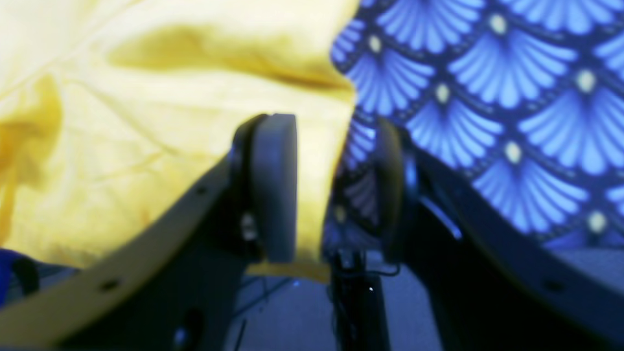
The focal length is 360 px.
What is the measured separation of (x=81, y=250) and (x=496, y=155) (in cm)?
20.3

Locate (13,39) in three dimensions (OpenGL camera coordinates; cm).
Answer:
(-17.9, 8.2, -22.1)

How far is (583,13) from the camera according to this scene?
0.10 m

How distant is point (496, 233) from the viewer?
6.6cm

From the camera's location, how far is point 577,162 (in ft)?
0.32

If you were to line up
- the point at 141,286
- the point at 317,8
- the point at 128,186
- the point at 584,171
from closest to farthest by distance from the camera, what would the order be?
the point at 141,286 < the point at 584,171 < the point at 317,8 < the point at 128,186

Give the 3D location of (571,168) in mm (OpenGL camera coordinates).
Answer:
(76, 2, -99)

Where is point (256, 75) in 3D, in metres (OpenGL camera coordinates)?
(-0.023, 0.041, -0.147)

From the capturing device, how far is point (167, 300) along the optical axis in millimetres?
65

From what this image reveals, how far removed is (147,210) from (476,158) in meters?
0.14

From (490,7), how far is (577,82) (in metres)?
0.03

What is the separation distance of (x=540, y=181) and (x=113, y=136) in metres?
0.18

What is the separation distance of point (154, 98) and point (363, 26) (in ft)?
0.34

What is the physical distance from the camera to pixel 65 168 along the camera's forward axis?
0.20 m

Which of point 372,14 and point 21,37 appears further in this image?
point 21,37

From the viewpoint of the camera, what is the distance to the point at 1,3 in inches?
8.88

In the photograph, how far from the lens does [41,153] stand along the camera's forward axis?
205 mm

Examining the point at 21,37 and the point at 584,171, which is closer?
the point at 584,171

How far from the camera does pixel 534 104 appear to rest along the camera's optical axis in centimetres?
10.3

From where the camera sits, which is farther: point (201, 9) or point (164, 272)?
point (201, 9)

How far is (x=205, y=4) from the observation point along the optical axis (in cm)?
15.2

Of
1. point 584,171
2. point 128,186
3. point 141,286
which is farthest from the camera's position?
point 128,186

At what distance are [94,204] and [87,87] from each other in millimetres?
60
